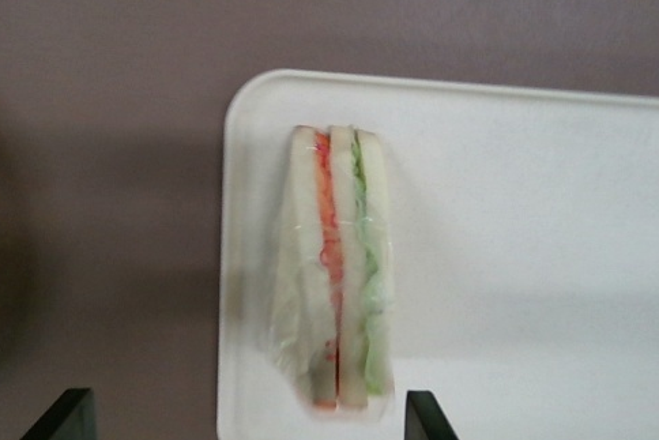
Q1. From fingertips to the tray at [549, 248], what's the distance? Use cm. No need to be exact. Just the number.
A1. 22

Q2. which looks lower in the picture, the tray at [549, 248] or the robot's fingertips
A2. the robot's fingertips

